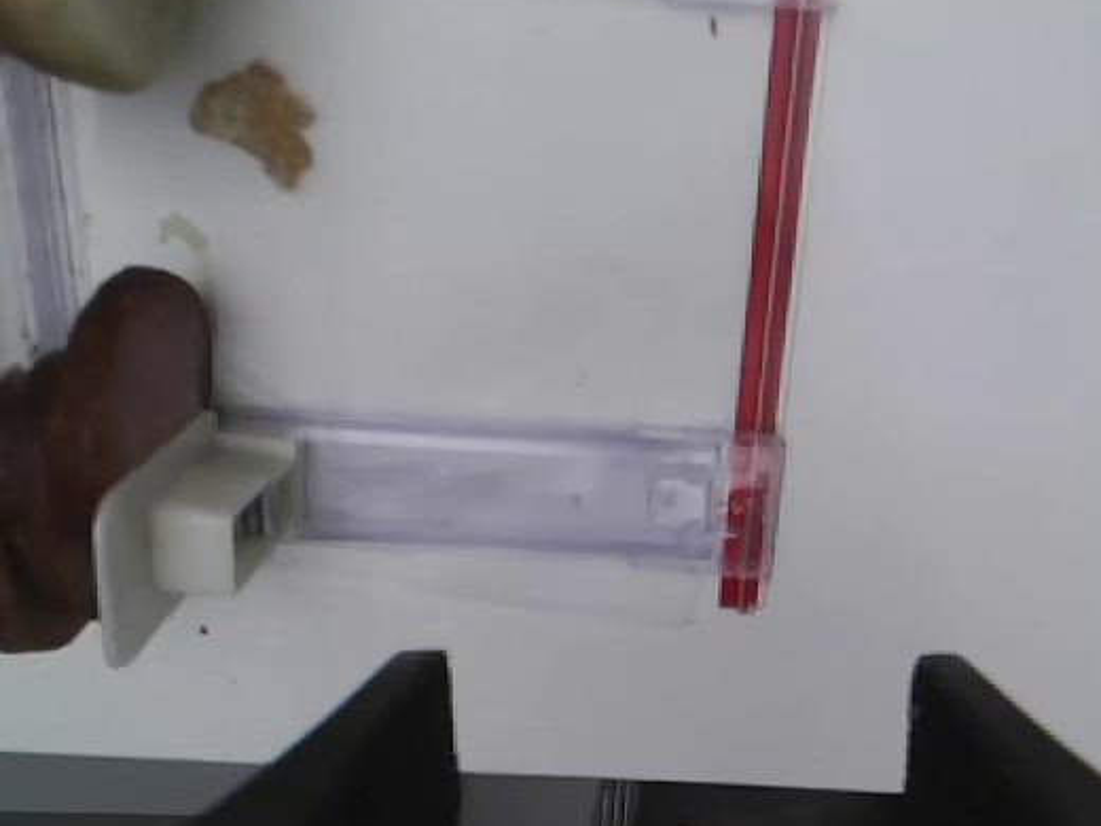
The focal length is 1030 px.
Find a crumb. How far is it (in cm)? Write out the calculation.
Pixel: (257, 121)
Edge pixels: (242, 149), (287, 82)
Span in pixels = √((287 - 242)² + (149 - 82)²) = 81 px
Physical span ≈ 1.8 cm
Depth = focal length × physical span / span in pixels = 1030 × 1.8 / 81 = 22.9 cm
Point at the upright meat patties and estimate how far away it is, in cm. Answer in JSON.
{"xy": [75, 471], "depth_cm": 19.4}
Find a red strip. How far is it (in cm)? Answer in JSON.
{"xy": [773, 291], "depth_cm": 24.2}
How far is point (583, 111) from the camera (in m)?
0.23
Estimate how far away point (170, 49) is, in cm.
20.3
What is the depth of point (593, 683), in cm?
27.9
